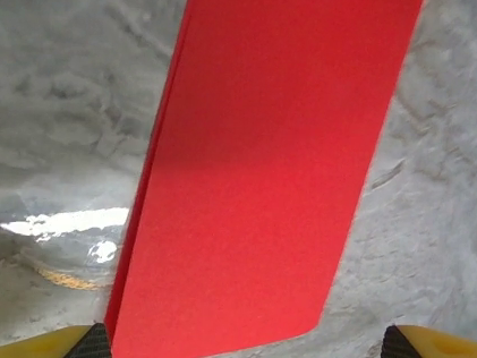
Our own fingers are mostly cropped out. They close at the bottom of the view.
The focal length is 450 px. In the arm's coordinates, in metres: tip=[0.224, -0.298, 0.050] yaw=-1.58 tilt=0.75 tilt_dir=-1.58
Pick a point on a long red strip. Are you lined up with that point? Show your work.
Long red strip: pixel (305, 0)
Where the gripper would land if lowered vertically: (150, 270)
Gap right in the picture ≈ 0.053 m
Gap up in the picture ≈ 0.063 m
Picture right, in the arm's axes = (cos(yaw), sin(yaw)) = (cos(-1.58), sin(-1.58)) = (-0.009, -1.000)
Picture up, in the arm's axes = (-sin(yaw), cos(yaw)) = (1.000, -0.009)
Move = gap right × picture right + gap up × picture up = 0.053 × (-0.009, -1.000) + 0.063 × (1.000, -0.009) = (0.063, -0.054) m
Target = tip + move = (0.224, -0.298) + (0.063, -0.054) = (0.287, -0.352) m
Distance to move = √(0.063² + (-0.054)²) = 0.083 m
Lined up (within 0.02 m)? 0.083 ≥ 0.02, so no
